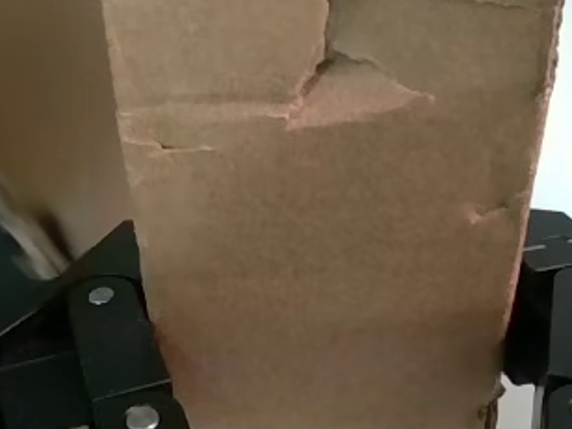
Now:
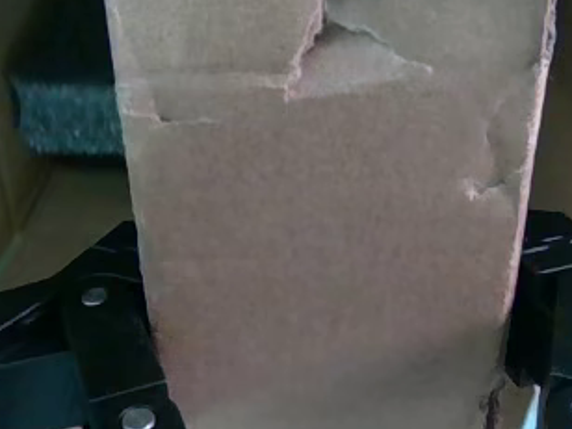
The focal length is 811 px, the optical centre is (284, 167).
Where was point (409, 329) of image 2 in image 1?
moved
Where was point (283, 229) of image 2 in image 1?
moved
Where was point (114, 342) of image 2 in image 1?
on the gripper
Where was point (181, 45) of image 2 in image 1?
moved
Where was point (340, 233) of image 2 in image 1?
moved
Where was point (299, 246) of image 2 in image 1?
moved
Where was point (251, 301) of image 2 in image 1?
moved
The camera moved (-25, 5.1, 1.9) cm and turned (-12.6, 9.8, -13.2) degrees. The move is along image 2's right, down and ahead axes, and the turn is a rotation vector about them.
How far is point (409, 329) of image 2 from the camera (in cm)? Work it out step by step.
Match in image 1: it moved, so can't triangulate
Depth ~ 12.1 cm
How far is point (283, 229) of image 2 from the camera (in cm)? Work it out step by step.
Match in image 1: it moved, so can't triangulate
Depth ~ 11.3 cm
